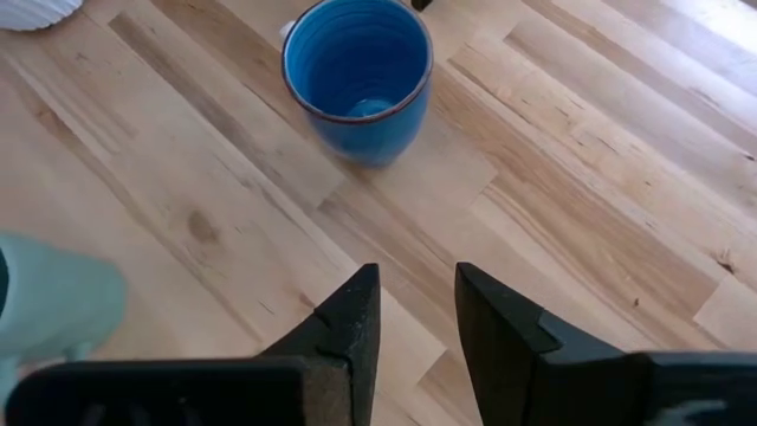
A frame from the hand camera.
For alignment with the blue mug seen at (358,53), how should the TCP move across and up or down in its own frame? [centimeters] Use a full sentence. The alignment correction needed for the blue mug seen at (358,53) in the tool frame is 3.0 centimetres to the left and 6.7 centimetres up.
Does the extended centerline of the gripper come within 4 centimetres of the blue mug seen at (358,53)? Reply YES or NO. NO.
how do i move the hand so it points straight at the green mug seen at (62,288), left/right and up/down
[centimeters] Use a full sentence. Pointing the fingers straight at the green mug seen at (62,288) calls for a shift of 21.0 centimetres to the left and 6.8 centimetres down.
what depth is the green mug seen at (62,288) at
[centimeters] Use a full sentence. From the lens, the green mug seen at (62,288) is about 23.4 centimetres away.
